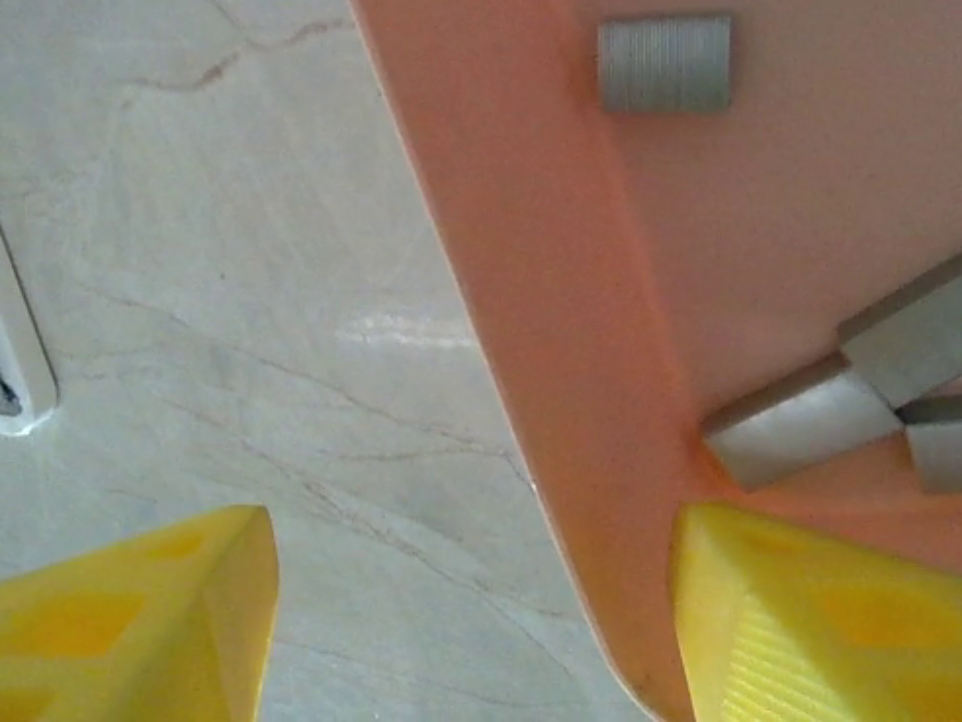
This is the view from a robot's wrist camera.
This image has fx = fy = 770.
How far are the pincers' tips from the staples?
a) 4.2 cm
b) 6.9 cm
b) 6.9 cm

